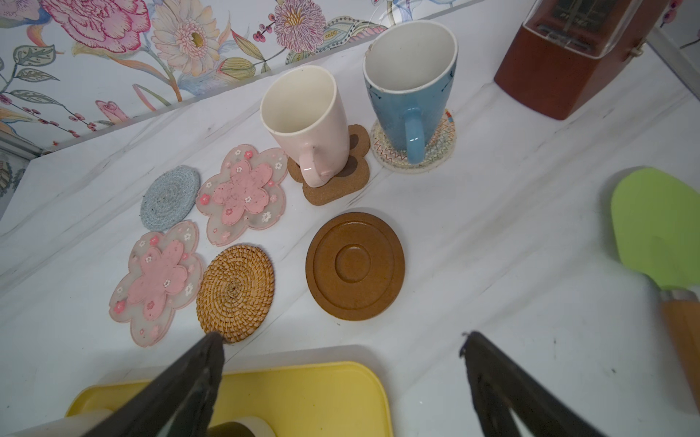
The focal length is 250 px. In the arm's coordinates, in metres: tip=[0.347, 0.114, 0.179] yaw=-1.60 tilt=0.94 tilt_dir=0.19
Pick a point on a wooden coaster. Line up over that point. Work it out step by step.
Wooden coaster: at (355, 264)
Spot straight below the gripper: (386, 335)
Gap right in the image ~ -0.028 m
Gap up in the image ~ 0.065 m
Image right, in the arm's axes = (cos(yaw), sin(yaw)) = (cos(-1.60), sin(-1.60)) = (-0.029, -1.000)
Image up, in the arm's axes = (-sin(yaw), cos(yaw)) = (1.000, -0.029)
Move = gap right * image right + gap up * image up = -0.028 * (-0.029, -1.000) + 0.065 * (1.000, -0.029) = (0.066, 0.026) m
Target = tip + move = (0.347, 0.114) + (0.066, 0.026) = (0.413, 0.140) m
Length of the move = sqrt(0.066**2 + 0.026**2) = 0.071 m
Already lined up (within 0.02 m)? 0.071 >= 0.02, so no
